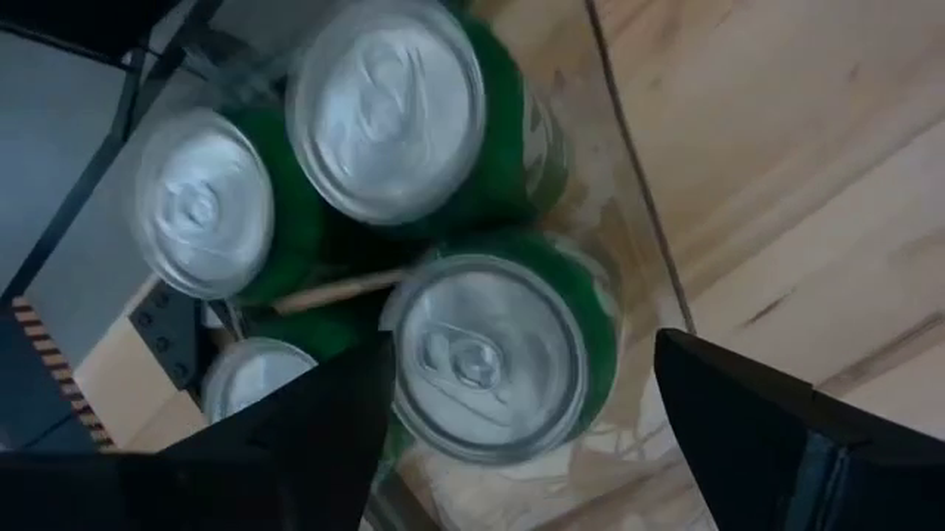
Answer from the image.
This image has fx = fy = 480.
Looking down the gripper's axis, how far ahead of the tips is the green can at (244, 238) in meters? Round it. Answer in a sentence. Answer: Looking down the gripper's axis, the fingertips are behind the green can at (244, 238) by 0.03 metres.
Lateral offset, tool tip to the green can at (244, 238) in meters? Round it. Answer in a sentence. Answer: The side-to-side move that centers the gripper on the green can at (244, 238) is 0.07 metres to the left.
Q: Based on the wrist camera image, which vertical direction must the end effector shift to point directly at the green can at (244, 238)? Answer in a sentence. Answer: To face the green can at (244, 238) head-on, the arm should shift in its camera frame up.
